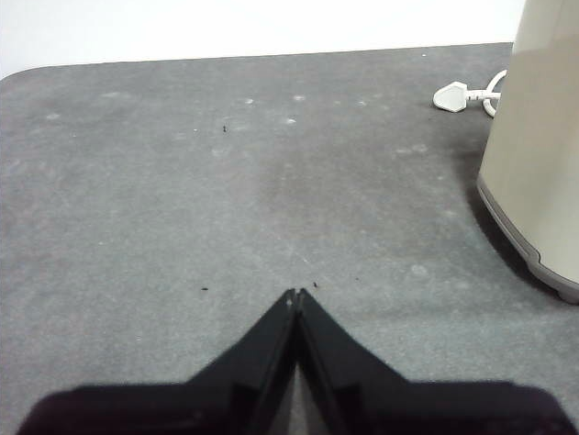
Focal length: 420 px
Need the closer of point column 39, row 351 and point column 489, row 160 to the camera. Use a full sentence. The nearer to the camera, of point column 39, row 351 and point column 489, row 160, is point column 39, row 351.
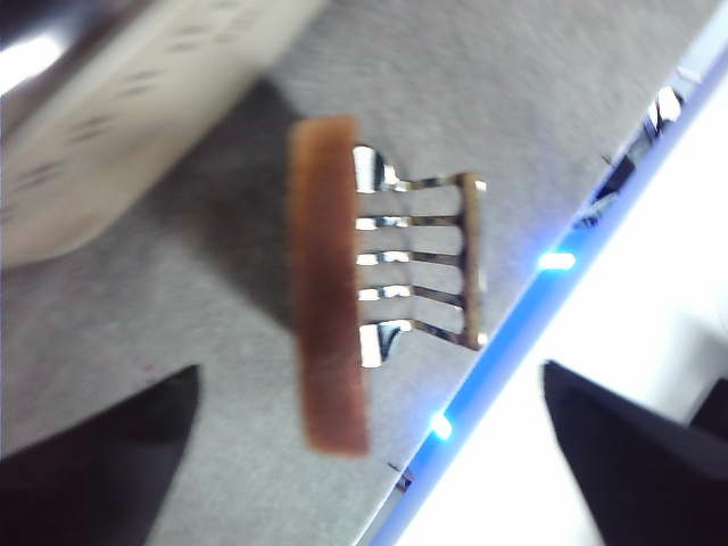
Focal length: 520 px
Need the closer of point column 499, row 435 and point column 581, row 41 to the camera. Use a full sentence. The nearer to the camera, of point column 499, row 435 and point column 581, row 41, is point column 499, row 435.
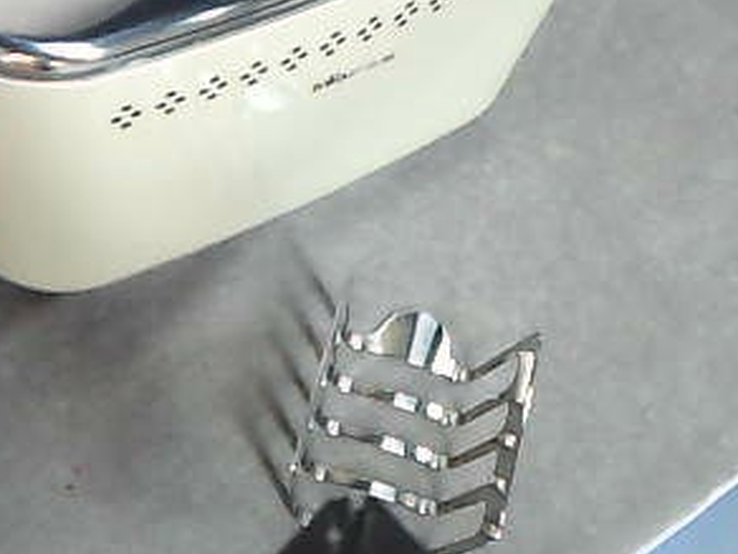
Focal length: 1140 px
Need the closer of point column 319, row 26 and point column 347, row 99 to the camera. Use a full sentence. The nearer to the camera, of point column 319, row 26 and point column 347, row 99, is point column 319, row 26.
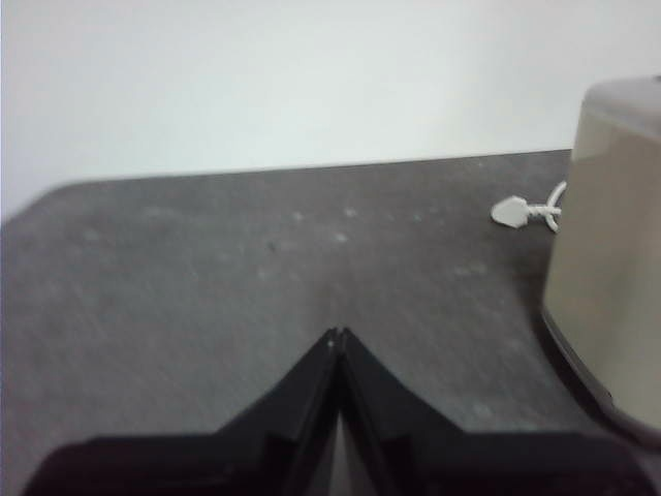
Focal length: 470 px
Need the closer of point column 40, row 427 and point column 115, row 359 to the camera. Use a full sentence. The nearer to the camera, of point column 40, row 427 and point column 115, row 359, is point column 40, row 427.
